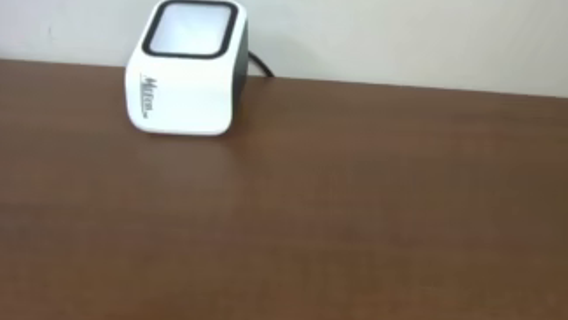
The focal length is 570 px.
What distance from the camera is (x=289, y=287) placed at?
35.0 centimetres

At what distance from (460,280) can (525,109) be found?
28.8 centimetres

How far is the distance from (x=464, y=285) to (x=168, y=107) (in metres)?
0.289

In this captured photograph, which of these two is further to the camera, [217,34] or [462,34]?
[462,34]

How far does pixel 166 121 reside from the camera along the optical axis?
509mm

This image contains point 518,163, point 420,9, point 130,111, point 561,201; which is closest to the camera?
point 561,201

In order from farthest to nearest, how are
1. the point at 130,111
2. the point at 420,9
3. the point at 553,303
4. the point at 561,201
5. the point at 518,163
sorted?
the point at 420,9
the point at 130,111
the point at 518,163
the point at 561,201
the point at 553,303

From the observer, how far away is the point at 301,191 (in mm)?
439

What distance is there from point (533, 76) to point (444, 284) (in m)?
0.343

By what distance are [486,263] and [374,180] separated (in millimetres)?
119

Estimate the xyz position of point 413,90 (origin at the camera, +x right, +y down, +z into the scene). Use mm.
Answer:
(142, -77, 606)

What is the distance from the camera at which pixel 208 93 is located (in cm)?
49.3

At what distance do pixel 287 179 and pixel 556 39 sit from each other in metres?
0.337

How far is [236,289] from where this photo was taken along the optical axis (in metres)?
0.351

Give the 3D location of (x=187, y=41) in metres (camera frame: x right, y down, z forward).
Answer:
(-0.081, -0.104, 0.517)

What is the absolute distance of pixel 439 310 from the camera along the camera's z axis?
32.6cm

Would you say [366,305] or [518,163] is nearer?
[366,305]

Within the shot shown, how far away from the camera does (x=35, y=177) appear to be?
0.464m

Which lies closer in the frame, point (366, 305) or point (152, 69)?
point (366, 305)

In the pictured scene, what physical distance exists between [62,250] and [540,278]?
1.004ft

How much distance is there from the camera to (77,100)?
583 mm

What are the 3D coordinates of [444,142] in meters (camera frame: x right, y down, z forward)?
(0.147, -0.016, 0.503)

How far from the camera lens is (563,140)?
504mm
